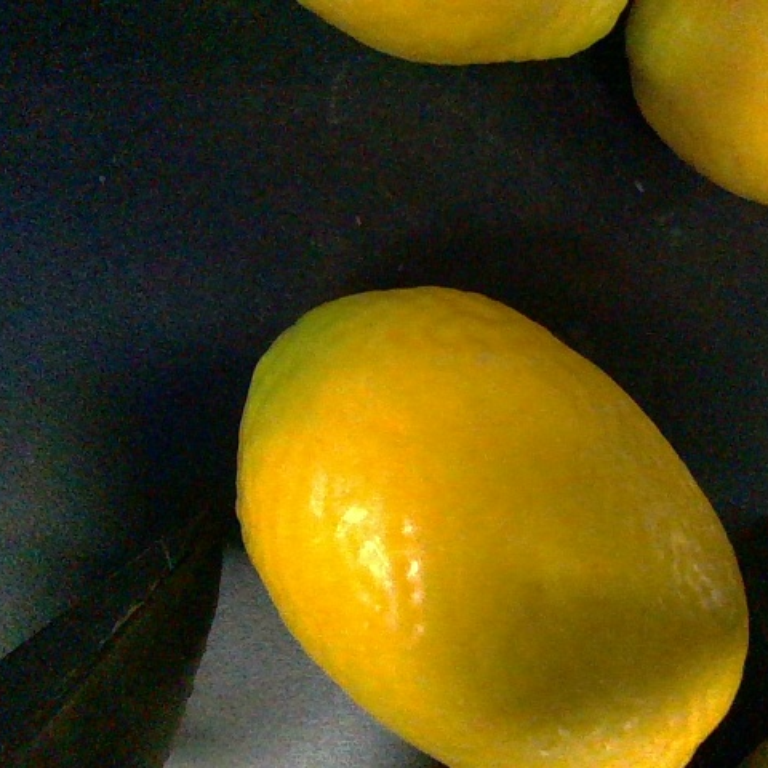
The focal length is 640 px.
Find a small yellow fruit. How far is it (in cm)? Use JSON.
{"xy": [482, 540], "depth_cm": 6.8}
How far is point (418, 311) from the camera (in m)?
0.078
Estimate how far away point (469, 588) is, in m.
0.067
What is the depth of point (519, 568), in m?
0.068
